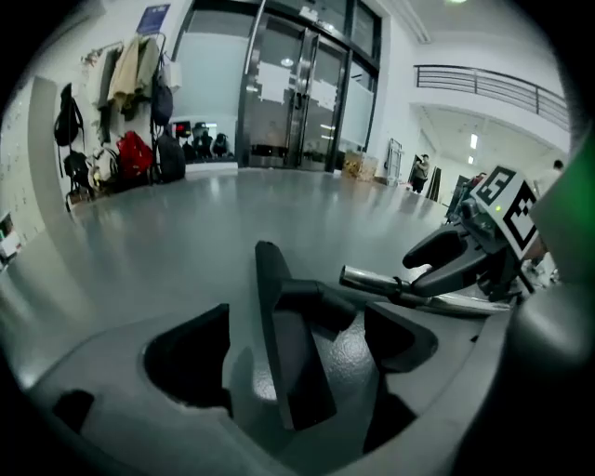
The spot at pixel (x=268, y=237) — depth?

36.9 cm

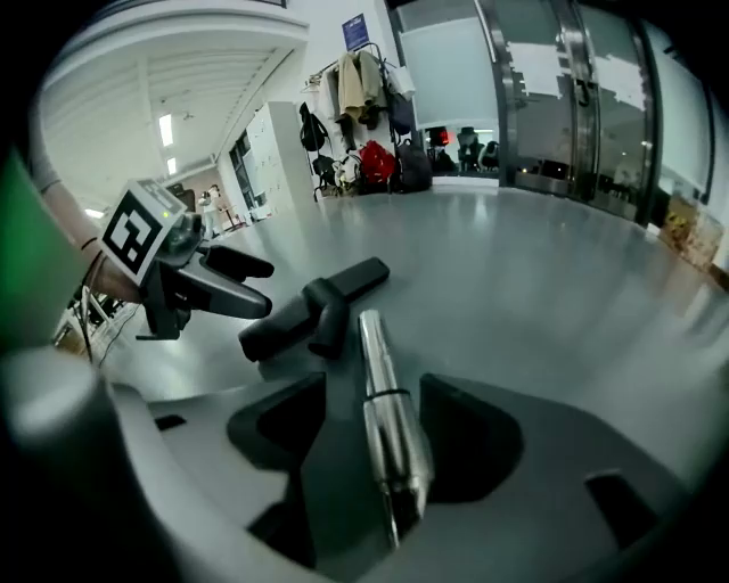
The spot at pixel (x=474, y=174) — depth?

143.3 cm

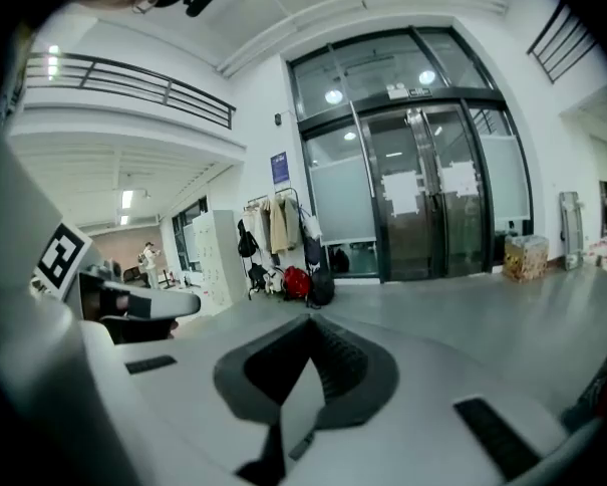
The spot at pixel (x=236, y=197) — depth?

271.5 cm

